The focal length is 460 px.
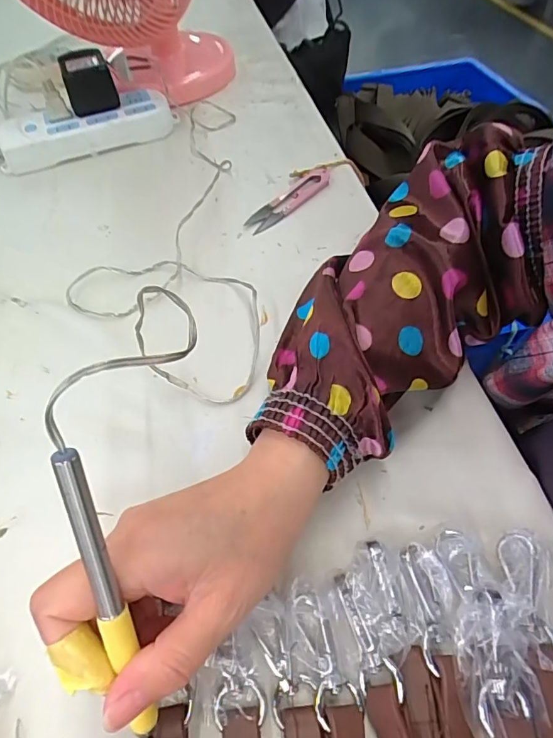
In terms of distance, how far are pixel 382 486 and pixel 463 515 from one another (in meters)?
0.045

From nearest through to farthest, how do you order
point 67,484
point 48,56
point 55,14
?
point 67,484 < point 55,14 < point 48,56

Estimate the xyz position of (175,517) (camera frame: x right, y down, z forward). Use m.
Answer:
(-0.042, 0.061, 0.188)

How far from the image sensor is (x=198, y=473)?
10.92 inches

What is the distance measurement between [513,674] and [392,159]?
2.532 ft

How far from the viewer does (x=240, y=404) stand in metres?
0.302

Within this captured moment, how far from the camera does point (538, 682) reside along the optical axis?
0.193m

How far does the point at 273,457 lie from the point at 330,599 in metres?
0.071

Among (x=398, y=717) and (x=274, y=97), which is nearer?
(x=398, y=717)

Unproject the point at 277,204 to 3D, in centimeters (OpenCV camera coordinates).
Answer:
(0.1, -15.2, 42.5)

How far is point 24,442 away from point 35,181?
32.9cm

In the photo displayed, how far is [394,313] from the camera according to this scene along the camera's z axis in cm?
26.3

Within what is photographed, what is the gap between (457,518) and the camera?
0.248m

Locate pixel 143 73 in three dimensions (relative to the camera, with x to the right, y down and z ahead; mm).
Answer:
(-161, -356, 554)

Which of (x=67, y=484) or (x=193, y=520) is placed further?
(x=193, y=520)

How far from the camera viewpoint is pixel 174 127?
52.7 centimetres

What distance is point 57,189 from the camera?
0.485 m

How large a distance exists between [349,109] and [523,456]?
0.852 meters

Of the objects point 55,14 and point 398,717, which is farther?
point 55,14

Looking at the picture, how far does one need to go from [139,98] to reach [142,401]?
0.406 meters

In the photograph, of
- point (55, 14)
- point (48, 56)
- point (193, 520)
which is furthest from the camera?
point (48, 56)

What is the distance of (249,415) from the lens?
0.296 metres

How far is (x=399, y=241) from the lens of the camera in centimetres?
26.9
